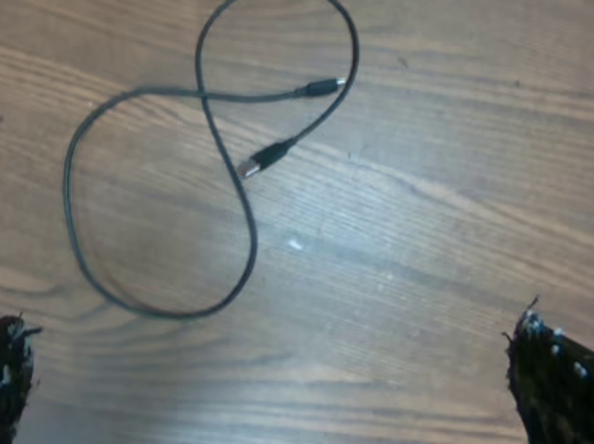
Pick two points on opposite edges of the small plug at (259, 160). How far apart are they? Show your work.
True size: about 4.8 cm
Edges: (240, 174), (291, 140)
Size in pixels = sqrt((291 - 240)^2 + (174 - 140)^2) = 61 px
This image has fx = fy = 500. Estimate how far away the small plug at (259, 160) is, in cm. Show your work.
Distance from the camera = focal length * true size / size in pixels = 500 * 4.8 / 61 = 39.3 cm
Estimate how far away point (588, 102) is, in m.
0.433
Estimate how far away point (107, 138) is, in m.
0.390
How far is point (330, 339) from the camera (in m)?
0.384
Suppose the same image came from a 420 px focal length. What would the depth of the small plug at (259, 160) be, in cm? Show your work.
Distance from the camera = focal length * true size / size in pixels = 420 * 4.8 / 61 = 33.0 cm
